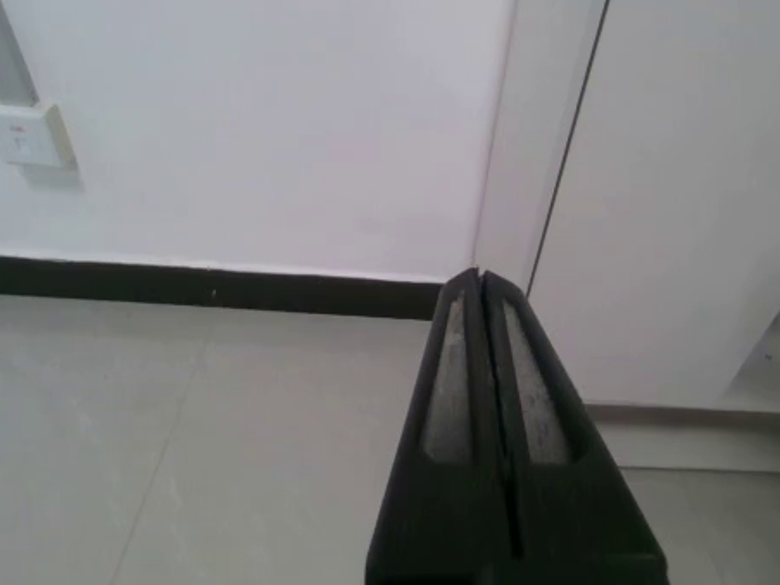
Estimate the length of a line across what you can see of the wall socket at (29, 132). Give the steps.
Real size: about 8.0 cm
Edge pixels: (29, 106), (29, 166)
Size in pixels = 166 - 106 = 60 px
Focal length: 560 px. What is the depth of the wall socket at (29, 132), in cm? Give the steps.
Distance from the camera = focal length * real size / size in pixels = 560 * 8.0 / 60 = 74.7 cm
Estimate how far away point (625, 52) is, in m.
0.417
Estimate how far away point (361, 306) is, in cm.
93.9
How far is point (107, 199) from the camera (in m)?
0.804
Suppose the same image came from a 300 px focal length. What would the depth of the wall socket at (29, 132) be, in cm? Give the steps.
Distance from the camera = focal length * real size / size in pixels = 300 * 8.0 / 60 = 40.0 cm
